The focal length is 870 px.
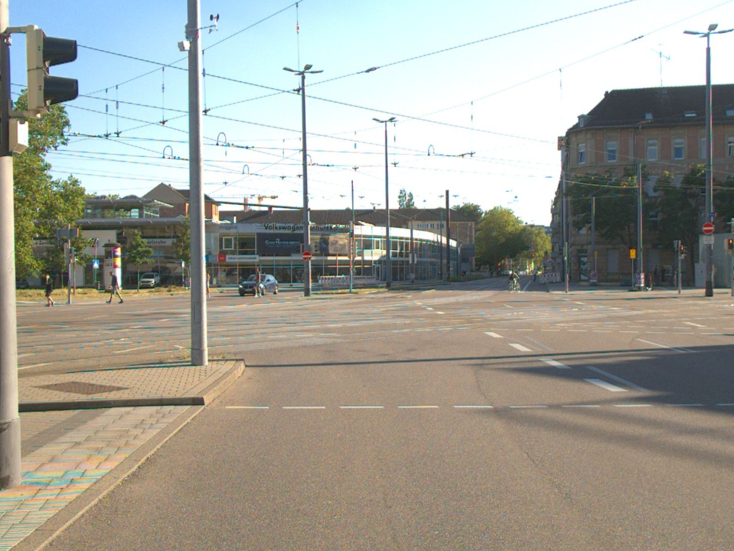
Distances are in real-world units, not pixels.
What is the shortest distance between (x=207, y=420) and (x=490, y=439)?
2.99 meters

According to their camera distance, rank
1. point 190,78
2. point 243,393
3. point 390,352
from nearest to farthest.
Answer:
1. point 243,393
2. point 190,78
3. point 390,352

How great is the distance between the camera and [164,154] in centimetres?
2931

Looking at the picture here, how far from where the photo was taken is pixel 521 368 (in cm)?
1495

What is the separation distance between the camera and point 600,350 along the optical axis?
59.5ft

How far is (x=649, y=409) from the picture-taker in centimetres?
1060

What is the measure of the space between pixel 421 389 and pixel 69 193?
71.5 metres

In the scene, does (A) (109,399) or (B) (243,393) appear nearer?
(A) (109,399)

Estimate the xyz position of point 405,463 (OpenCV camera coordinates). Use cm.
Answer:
(32, 149, 719)

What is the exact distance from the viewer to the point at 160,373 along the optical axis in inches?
495

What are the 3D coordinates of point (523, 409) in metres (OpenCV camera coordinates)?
(1.86, 1.52, 10.36)

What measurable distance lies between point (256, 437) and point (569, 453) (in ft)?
9.64

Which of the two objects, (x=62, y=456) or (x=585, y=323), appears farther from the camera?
(x=585, y=323)

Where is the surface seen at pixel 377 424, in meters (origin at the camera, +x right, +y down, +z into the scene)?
(0.11, 1.49, 9.11)

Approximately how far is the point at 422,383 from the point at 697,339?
11046 mm

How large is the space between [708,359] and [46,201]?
2603 inches

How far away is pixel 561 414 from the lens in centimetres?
1001

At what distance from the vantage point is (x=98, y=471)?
6679 millimetres

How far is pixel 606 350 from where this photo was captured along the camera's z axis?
18124 millimetres

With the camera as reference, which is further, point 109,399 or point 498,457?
point 109,399

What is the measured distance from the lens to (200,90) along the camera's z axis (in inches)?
533

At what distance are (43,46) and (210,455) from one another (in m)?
3.42

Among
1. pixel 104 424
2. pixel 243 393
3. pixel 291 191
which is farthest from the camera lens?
pixel 291 191
